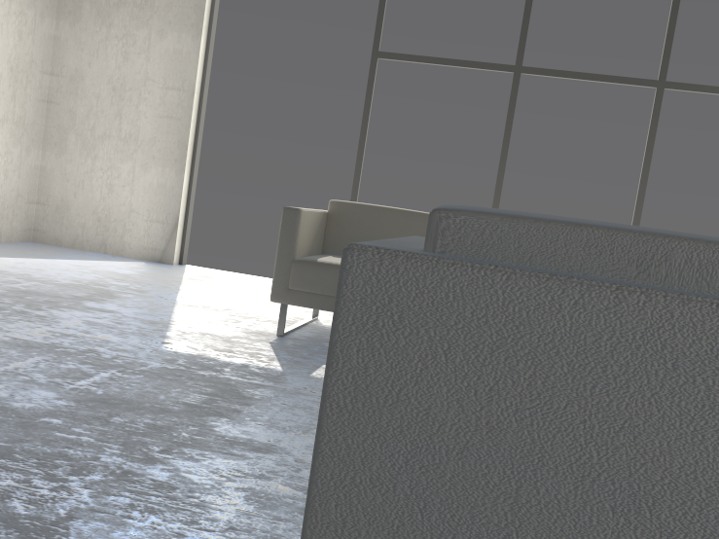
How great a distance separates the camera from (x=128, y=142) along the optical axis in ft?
21.3

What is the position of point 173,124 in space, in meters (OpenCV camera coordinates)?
(-1.40, -1.09, 6.44)

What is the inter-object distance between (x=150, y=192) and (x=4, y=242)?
1142 mm

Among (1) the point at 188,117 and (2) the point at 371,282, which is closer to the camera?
(2) the point at 371,282

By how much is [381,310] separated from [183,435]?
1.31 meters

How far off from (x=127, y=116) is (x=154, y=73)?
38 cm

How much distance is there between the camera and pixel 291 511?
5.77 ft

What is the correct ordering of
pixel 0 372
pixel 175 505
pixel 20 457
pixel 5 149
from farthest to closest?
pixel 5 149 → pixel 0 372 → pixel 20 457 → pixel 175 505

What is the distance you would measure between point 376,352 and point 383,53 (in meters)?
5.57

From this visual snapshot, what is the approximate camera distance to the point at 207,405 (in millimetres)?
2504

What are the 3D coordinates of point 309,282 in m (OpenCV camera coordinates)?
(-0.22, 0.06, 3.87)

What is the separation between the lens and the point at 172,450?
79.8 inches

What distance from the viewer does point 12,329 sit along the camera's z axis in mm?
3169

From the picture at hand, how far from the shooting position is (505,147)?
6.22 meters

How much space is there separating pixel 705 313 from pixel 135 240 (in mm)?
5966

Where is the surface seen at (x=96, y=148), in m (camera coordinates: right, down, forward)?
(-2.02, -0.93, 6.55)

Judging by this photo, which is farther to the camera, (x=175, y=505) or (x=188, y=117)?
(x=188, y=117)

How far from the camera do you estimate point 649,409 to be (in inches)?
37.7

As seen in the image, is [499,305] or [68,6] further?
[68,6]

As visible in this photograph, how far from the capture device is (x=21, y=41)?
6.16 metres

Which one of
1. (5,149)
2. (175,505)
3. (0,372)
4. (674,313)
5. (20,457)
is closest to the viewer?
(674,313)

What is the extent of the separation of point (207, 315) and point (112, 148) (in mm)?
2810

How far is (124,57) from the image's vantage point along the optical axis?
255 inches
